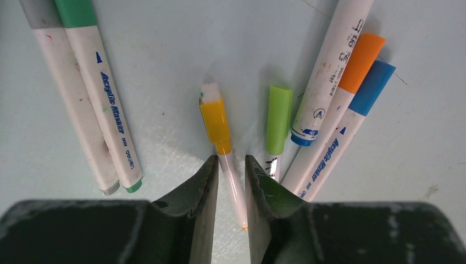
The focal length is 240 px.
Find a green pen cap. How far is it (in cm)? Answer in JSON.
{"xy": [280, 96], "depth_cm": 12.7}
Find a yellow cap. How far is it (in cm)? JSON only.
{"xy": [212, 109], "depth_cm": 12.2}
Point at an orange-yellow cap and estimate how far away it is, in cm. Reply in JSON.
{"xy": [369, 44], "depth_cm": 11.9}
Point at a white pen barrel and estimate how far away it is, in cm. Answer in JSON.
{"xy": [227, 159], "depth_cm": 14.5}
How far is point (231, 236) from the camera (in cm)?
19.0
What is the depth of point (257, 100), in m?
0.136
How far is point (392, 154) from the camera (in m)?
0.171
